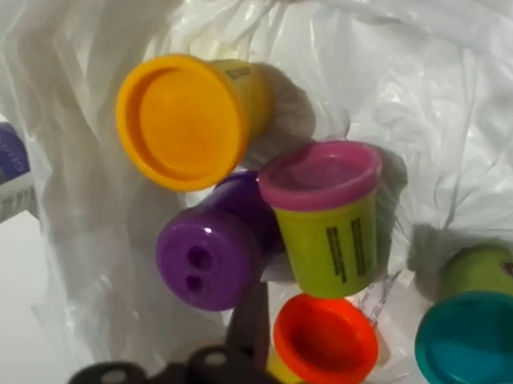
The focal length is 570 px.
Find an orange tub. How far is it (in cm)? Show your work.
Pixel: (188, 122)
Endpoints: (186, 191), (199, 59)
Size in pixels = √((199 − 186)² + (191 − 59)²) = 133 px
Actual size ≈ 5.0 cm
Depth = focal length × actual size / size in pixels = 570 × 5.0 / 133 = 21.4 cm
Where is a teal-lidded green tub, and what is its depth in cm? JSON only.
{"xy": [484, 336], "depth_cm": 21.5}
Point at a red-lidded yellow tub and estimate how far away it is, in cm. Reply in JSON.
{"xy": [325, 340], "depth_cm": 27.2}
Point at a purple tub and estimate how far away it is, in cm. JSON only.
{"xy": [213, 251], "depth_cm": 23.0}
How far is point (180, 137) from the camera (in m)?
0.219
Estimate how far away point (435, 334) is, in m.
0.222
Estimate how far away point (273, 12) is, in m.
0.233
